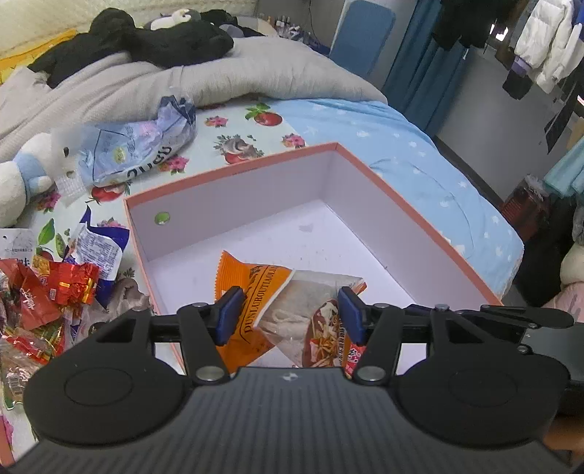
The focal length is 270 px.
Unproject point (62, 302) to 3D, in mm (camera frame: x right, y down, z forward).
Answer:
(-276, 90, 234)

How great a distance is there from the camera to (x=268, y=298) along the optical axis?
5.92 inches

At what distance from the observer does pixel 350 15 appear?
130.7 centimetres

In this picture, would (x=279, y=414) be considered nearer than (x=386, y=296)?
Yes

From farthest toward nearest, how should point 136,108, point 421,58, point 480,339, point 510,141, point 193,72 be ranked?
point 421,58, point 510,141, point 193,72, point 136,108, point 480,339

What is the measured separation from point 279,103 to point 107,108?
431 mm

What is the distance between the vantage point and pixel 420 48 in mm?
1657

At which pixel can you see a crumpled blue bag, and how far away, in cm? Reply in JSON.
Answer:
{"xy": [139, 146], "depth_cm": 43.1}

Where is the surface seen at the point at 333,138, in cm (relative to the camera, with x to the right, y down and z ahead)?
(9.8, -21.1, 60.7)

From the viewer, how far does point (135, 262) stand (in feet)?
1.071

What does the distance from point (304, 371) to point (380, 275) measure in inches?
13.74

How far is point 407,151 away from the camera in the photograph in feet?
2.179

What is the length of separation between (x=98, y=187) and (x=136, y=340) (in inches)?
17.16

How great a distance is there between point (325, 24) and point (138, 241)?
1.921 metres

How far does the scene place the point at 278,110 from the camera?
0.643m

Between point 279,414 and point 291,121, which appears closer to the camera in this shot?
point 279,414

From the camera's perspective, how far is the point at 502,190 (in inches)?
65.13

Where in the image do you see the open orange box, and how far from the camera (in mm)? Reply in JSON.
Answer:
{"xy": [398, 200], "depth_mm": 330}

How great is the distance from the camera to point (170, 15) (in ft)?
3.260
